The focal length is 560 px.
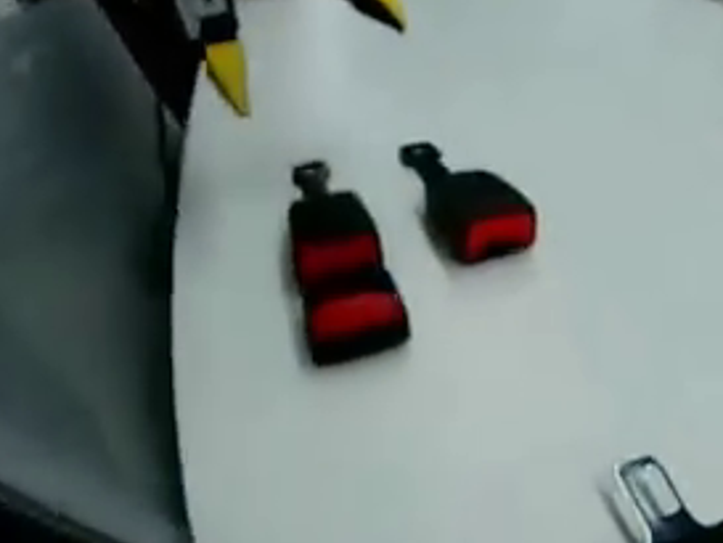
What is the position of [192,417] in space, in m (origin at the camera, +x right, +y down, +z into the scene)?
(-0.086, 0.066, 0.260)

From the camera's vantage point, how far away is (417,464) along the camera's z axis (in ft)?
0.739

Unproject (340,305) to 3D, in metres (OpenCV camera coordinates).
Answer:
(-0.010, 0.016, 0.264)

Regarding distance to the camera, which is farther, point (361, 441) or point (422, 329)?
point (422, 329)

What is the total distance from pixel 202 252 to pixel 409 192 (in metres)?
0.148

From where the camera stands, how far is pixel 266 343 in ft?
0.961

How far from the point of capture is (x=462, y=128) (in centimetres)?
47.1

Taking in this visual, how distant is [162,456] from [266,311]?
98 millimetres

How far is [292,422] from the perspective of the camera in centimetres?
25.1

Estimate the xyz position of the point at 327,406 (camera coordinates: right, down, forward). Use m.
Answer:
(-0.017, 0.061, 0.256)

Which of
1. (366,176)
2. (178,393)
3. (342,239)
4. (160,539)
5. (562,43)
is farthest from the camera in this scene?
(562,43)

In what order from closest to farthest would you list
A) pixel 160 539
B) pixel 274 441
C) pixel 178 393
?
pixel 160 539 < pixel 274 441 < pixel 178 393

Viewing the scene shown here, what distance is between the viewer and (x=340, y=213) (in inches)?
12.77

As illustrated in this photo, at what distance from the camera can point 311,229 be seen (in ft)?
1.029

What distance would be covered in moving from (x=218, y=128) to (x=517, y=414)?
41.2 cm

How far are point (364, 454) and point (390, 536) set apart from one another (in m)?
0.040

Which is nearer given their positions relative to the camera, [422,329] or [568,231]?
[422,329]

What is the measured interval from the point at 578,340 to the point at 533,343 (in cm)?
2.4

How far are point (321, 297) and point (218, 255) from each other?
0.118 metres

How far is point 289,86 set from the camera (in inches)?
23.34

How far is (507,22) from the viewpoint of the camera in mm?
773

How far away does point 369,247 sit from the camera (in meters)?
0.303
